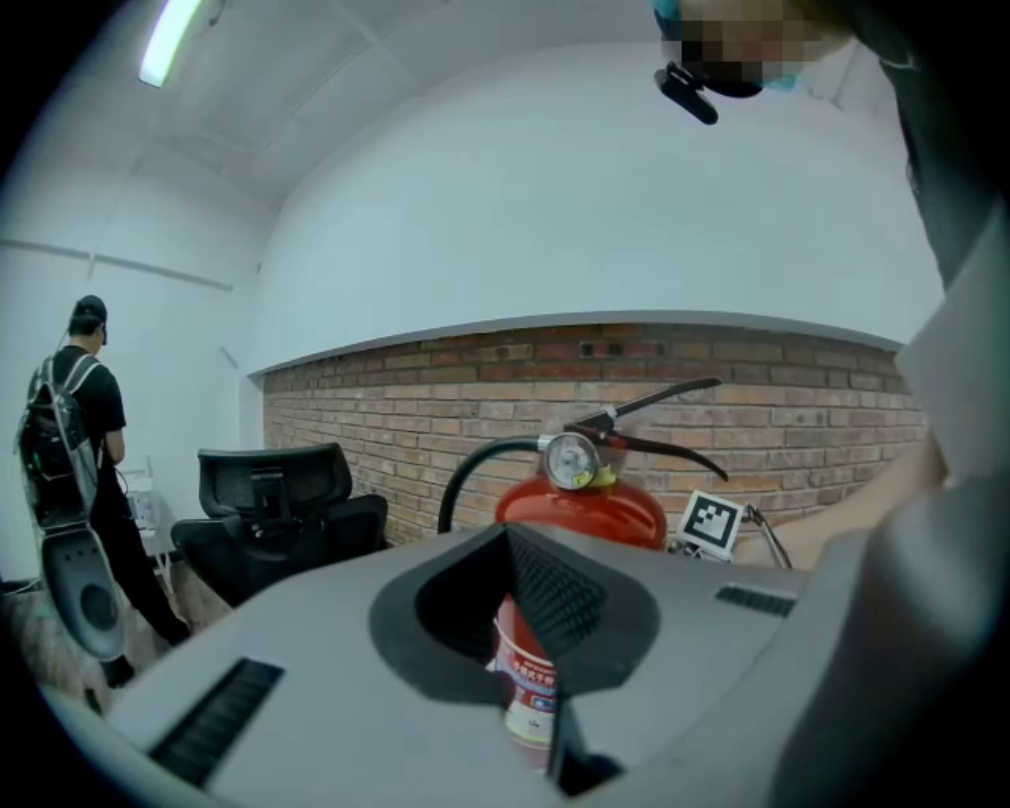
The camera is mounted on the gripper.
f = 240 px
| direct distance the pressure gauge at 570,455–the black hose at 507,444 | 0.065m |
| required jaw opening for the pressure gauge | 0.033m |
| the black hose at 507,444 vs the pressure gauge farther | The black hose |
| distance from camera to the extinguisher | 0.148m |
